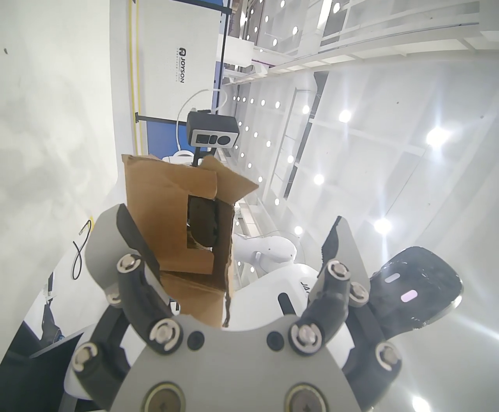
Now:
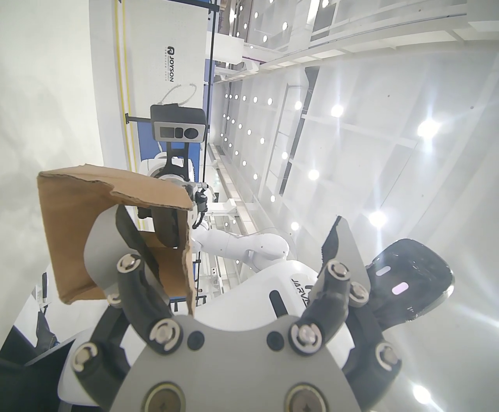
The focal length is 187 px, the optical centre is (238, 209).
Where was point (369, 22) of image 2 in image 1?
[380, 28]
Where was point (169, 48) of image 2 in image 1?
[181, 49]
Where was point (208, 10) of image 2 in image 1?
[220, 13]
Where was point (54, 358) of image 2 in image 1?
[59, 352]
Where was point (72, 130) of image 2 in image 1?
[90, 127]
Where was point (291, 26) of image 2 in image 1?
[302, 30]
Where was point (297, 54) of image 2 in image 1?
[307, 58]
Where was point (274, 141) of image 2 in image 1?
[280, 144]
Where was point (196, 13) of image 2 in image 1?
[208, 15]
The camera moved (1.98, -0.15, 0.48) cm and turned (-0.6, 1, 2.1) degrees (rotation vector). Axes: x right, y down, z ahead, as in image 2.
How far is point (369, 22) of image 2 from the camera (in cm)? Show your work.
Match in image 1: (380, 28)
Lens distortion: too large to triangulate
Depth by eye ≈ 340.4 cm
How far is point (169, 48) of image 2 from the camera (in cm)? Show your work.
Match in image 1: (181, 49)
Lens distortion: too large to triangulate
Depth by eye ≈ 219.8 cm
